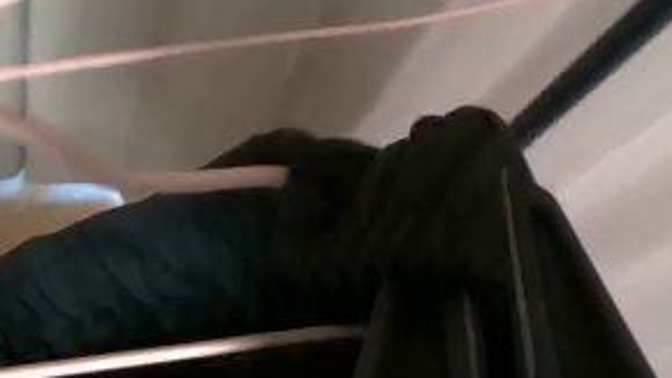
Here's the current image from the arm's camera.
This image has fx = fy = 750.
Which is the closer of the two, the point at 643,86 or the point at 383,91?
The point at 643,86
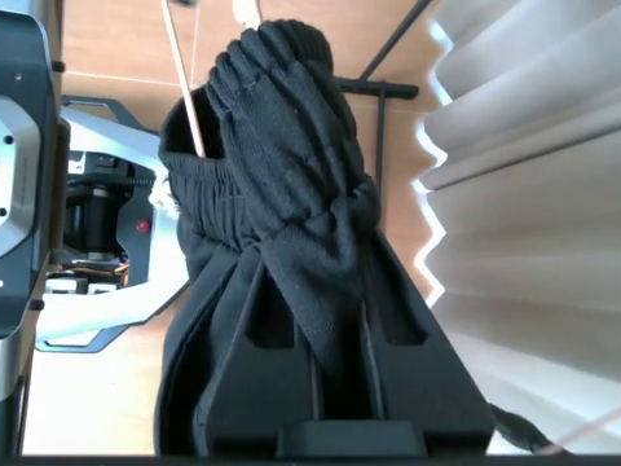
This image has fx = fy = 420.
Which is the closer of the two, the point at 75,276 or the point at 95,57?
The point at 75,276
